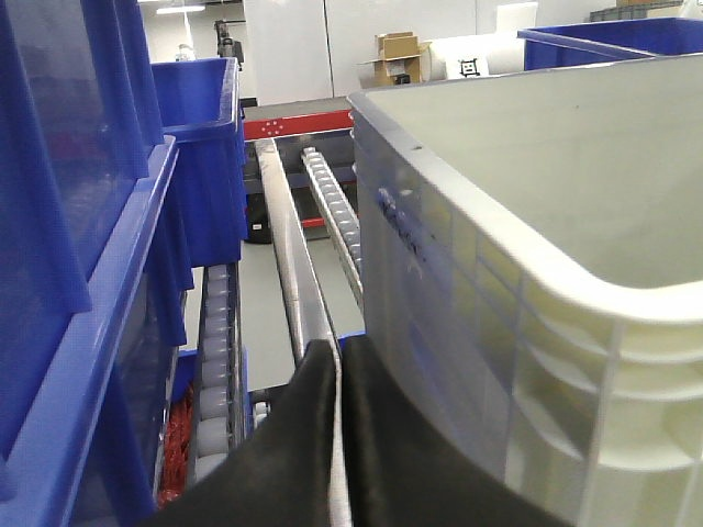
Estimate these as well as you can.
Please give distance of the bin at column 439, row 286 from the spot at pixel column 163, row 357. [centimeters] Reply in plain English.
A string stretched from the bin at column 439, row 286 to the spot at pixel column 163, row 357 would measure 24.9 centimeters.
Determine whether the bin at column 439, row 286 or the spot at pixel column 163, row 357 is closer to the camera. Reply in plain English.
Of the bin at column 439, row 286 and the spot at pixel column 163, row 357, the shallower in depth is the bin at column 439, row 286.
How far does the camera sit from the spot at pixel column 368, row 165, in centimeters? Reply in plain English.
The spot at pixel column 368, row 165 sits 31.6 centimeters from the camera.
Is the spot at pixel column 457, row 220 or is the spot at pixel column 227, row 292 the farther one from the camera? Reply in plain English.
Checking the spot at pixel column 457, row 220 against the spot at pixel column 227, row 292, the farther from the camera turns out to be the spot at pixel column 227, row 292.
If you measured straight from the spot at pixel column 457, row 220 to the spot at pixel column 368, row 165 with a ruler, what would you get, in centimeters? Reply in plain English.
As the crow flies, the spot at pixel column 457, row 220 to the spot at pixel column 368, row 165 is 13.3 centimeters.
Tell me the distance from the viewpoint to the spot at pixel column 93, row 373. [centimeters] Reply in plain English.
The depth of the spot at pixel column 93, row 373 is 18.9 centimeters.
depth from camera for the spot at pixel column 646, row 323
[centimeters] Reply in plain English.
The spot at pixel column 646, row 323 sits 12.9 centimeters from the camera.
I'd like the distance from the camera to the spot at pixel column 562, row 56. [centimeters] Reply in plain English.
From where the picture was taken, the spot at pixel column 562, row 56 is about 93.8 centimeters away.
